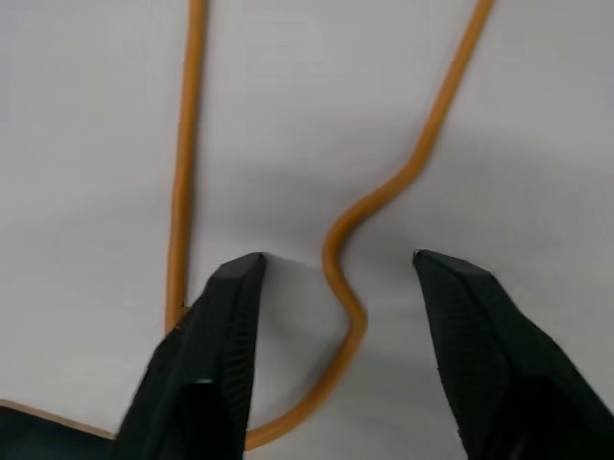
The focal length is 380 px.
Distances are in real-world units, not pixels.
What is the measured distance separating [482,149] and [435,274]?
40mm

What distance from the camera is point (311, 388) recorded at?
0.327 feet

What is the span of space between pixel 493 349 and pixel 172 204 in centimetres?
8.4

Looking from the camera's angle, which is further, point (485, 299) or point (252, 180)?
point (252, 180)

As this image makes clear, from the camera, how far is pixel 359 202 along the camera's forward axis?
102 millimetres

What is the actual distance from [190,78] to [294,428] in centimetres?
9.8

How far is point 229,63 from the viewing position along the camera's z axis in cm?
10.1

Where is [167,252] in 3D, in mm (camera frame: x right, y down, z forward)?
(-38, 6, 105)

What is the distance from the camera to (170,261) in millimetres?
103

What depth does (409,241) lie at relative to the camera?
0.102 meters

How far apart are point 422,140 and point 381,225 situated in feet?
0.084

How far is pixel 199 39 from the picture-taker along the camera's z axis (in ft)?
0.335

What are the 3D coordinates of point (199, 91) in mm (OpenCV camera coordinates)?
(-29, -38, 103)

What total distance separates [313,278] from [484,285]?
4.3cm

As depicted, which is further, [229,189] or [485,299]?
[229,189]

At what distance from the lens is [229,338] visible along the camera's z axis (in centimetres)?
6.7

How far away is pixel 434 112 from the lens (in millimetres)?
102

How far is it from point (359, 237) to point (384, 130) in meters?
0.029

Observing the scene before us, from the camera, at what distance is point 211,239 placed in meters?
0.103

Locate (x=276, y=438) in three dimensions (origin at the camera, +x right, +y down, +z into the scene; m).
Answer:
(-0.007, 0.055, 0.098)

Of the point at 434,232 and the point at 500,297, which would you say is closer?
the point at 500,297
